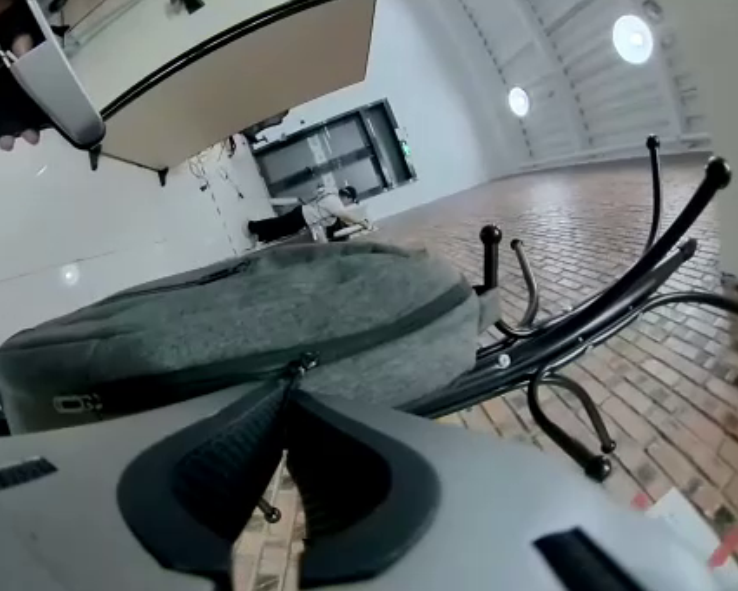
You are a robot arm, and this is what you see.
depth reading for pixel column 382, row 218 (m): 4.94
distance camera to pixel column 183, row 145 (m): 1.31
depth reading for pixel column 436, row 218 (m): 3.24
